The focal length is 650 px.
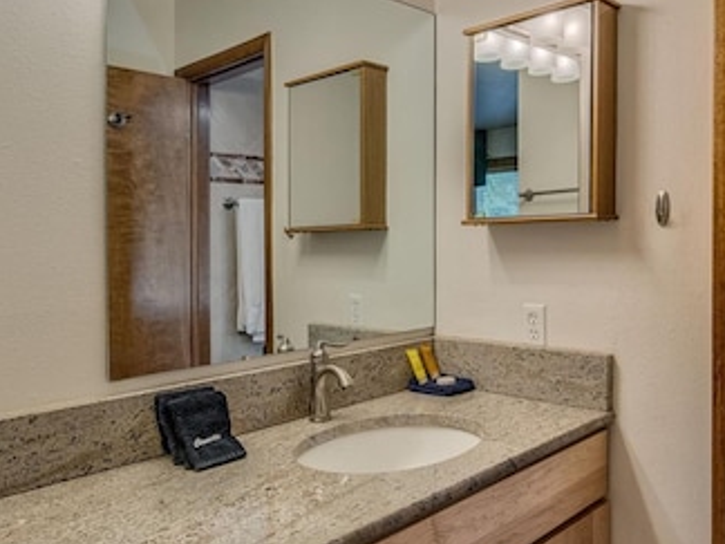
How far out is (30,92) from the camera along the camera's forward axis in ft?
3.96

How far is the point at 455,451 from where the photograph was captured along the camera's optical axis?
1.56m

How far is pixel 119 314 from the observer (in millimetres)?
1341

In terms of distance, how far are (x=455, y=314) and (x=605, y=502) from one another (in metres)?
0.63

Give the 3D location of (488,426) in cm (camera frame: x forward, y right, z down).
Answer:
(152, 30, 35)

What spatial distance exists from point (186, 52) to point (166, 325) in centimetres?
58

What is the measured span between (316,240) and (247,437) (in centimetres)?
51

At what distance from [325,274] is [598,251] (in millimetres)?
701

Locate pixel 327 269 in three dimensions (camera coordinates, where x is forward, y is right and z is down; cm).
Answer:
(173, -8, -1)

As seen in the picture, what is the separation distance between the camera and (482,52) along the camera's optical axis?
1736 mm

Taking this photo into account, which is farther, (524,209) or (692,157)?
(524,209)

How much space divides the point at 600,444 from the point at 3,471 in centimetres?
123

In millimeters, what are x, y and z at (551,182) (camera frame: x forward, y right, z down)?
(1595, 479, -227)

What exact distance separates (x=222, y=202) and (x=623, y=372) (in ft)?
3.40

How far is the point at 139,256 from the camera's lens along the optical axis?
1.36 metres

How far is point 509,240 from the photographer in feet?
5.83

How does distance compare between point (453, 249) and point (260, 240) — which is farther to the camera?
point (453, 249)

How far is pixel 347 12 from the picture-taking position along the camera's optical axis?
1.71 m

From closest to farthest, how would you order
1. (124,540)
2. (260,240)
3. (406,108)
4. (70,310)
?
(124,540)
(70,310)
(260,240)
(406,108)

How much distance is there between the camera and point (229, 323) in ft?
5.01

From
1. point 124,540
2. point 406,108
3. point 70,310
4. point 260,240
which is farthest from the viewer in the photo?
point 406,108

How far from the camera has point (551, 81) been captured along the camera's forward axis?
158 centimetres
